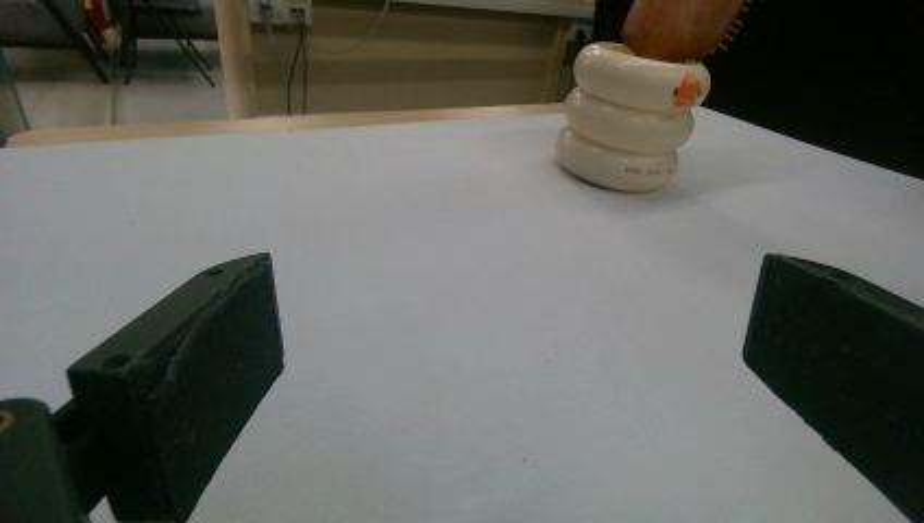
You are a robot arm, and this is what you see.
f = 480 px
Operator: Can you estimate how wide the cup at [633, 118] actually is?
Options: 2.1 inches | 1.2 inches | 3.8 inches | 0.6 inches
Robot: 3.8 inches
